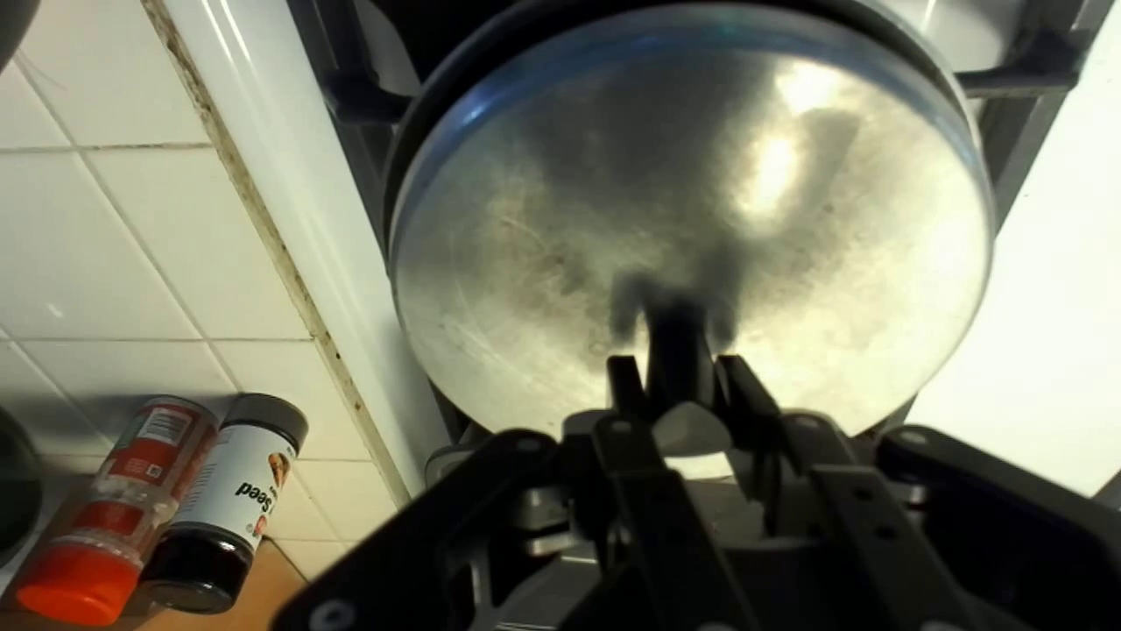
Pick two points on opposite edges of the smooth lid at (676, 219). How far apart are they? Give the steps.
Physical span ≈ 13.4 cm
Edges: (392, 220), (989, 218)
Span in the image = √((989 − 392)² + (220 − 218)²) = 597 px
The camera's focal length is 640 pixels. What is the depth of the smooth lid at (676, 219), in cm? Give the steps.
Distance from the camera = focal length × physical span ÷ span in the image = 640 × 13.4 ÷ 597 = 14.4 cm
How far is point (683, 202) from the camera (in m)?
0.139
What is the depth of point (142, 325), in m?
0.341
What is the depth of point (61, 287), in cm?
32.5
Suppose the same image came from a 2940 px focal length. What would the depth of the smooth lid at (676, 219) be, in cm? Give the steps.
Distance from the camera = focal length × physical span ÷ span in the image = 2940 × 13.4 ÷ 597 = 66.0 cm
